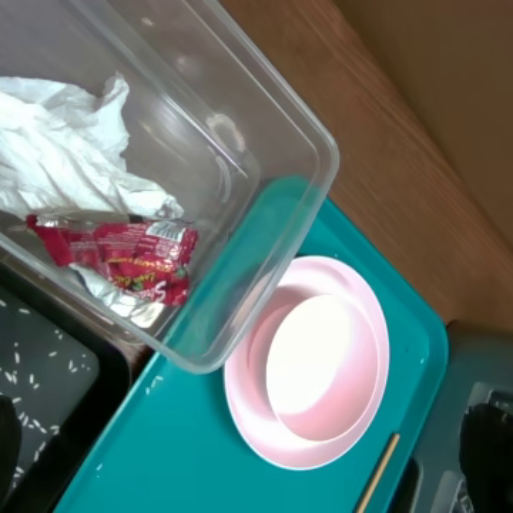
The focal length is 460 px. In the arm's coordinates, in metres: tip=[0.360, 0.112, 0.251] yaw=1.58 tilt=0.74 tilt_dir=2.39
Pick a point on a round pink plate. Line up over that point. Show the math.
Round pink plate: at (318, 275)
Going straight down, the gripper lands at: (41, 323)
Offset right in the picture: about 0.233 m
Offset up in the picture: about 0.036 m
Picture right, in the arm's axes = (cos(yaw), sin(yaw)) = (cos(1.58), sin(1.58)) = (-0.009, 1.000)
Picture up, in the arm's axes = (-sin(yaw), cos(yaw)) = (-1.000, -0.009)
Move = offset right * picture right + offset up * picture up = 0.233 * (-0.009, 1.000) + 0.036 * (-1.000, -0.009) = (-0.038, 0.233) m
Target = tip + move = (0.360, 0.112) + (-0.038, 0.233) = (0.322, 0.345) m
Distance to move = sqrt((-0.038)^2 + 0.233^2) = 0.236 m
Lined up already (within 0.02 m)? 0.236 >= 0.02, so no
